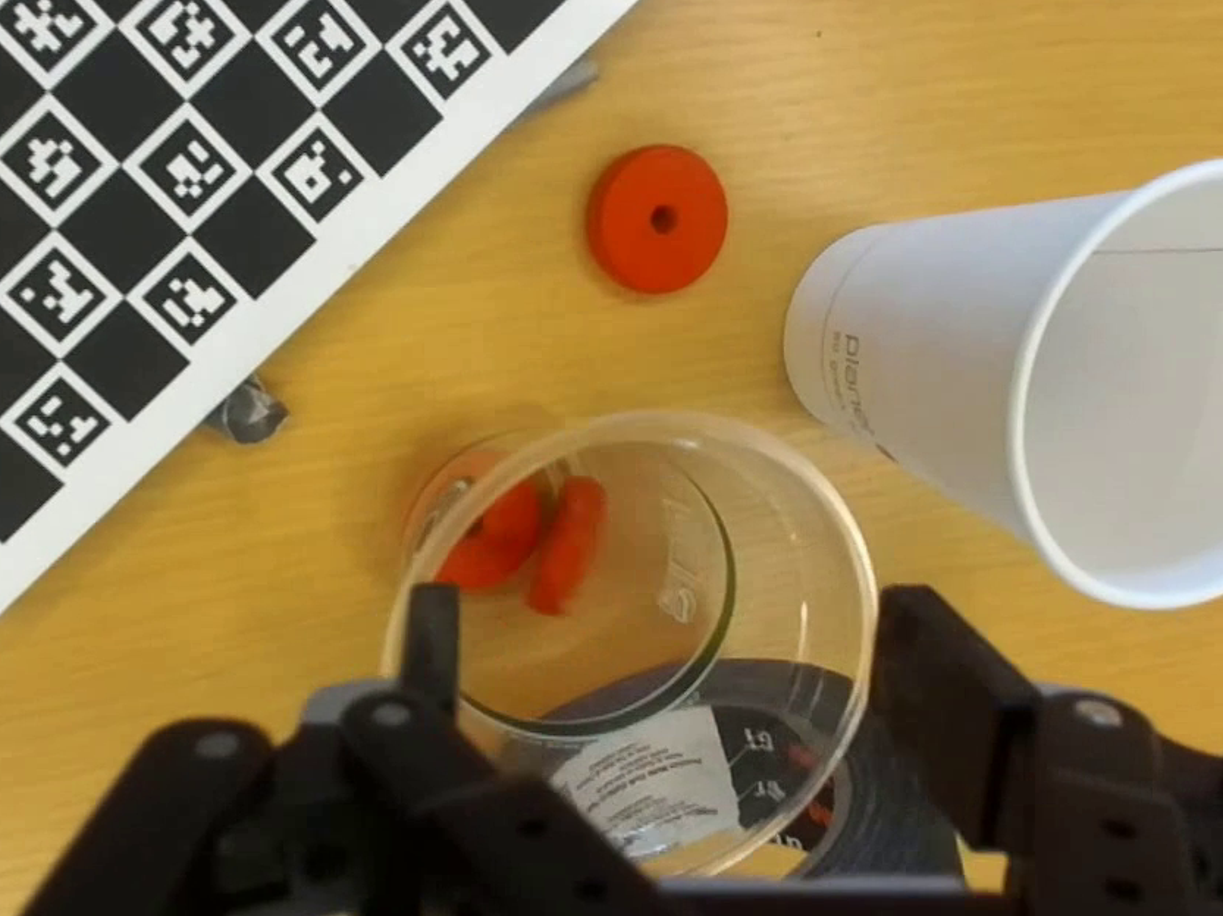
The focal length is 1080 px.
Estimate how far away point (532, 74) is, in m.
0.245
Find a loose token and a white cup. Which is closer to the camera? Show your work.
Loose token: at (658, 222), depth ~ 27.8 cm
White cup: at (921, 354), depth ~ 23.0 cm
Comparison: 23.0 < 27.8
Closer to the camera: white cup
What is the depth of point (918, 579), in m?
0.332
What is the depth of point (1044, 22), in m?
0.295
